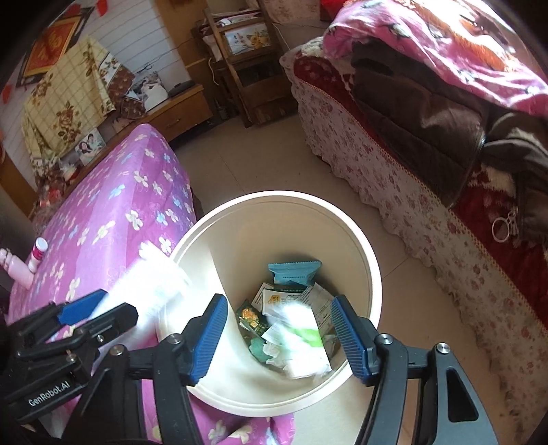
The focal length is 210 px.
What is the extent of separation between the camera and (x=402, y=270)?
0.51 meters

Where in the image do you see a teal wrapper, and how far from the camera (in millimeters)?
(295,272), 363 millimeters

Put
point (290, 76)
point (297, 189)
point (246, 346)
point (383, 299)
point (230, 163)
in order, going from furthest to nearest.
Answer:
point (230, 163) > point (297, 189) > point (290, 76) > point (383, 299) > point (246, 346)

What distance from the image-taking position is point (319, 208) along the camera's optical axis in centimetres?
24.3

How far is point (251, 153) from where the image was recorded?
40.49 inches

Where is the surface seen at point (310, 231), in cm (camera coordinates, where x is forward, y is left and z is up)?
(29.0, -4.6, 1.4)

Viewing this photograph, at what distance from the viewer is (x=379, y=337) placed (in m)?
0.07

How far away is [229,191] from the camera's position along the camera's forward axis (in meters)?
0.89

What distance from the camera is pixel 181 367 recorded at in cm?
6.1

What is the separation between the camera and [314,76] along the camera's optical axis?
393 millimetres

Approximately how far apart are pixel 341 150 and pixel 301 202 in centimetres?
42.8

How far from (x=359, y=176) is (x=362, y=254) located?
1.487 ft

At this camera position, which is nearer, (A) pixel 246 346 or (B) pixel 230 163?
(A) pixel 246 346

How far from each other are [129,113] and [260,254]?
1.48 m

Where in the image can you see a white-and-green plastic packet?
(298,339)

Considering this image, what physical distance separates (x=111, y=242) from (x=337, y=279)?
334mm

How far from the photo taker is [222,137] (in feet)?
4.13

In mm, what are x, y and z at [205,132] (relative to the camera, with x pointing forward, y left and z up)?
(1419, 561, 854)

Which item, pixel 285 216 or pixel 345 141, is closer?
pixel 285 216
